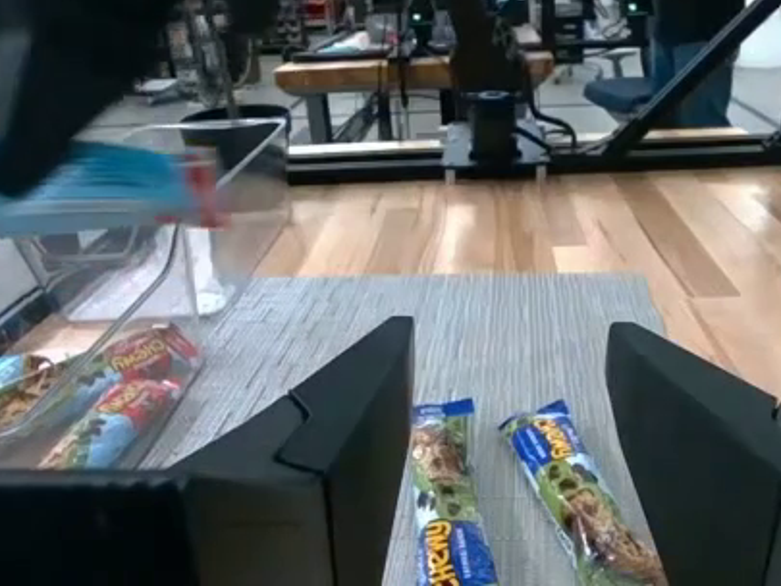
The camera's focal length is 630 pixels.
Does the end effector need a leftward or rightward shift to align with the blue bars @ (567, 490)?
The blue bars @ (567, 490)? right.

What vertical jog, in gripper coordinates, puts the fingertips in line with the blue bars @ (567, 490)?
Go 14.7 cm down.

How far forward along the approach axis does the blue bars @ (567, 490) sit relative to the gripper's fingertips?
About 13.2 cm, forward only.

